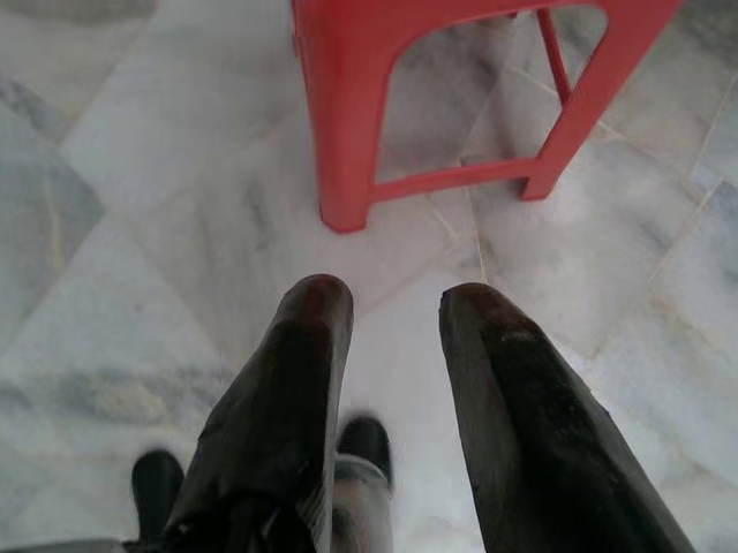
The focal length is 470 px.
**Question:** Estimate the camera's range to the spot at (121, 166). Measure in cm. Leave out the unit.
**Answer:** 70.9

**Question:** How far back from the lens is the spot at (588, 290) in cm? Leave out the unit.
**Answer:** 66.9

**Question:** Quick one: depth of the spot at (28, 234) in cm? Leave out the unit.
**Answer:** 69.8

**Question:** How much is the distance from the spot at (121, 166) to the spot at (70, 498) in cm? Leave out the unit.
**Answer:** 48.1

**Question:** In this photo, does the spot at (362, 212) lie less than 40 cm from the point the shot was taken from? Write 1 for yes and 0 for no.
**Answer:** 0

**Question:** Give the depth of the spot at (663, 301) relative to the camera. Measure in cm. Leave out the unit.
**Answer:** 66.8

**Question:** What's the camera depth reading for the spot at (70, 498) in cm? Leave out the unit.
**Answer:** 64.5

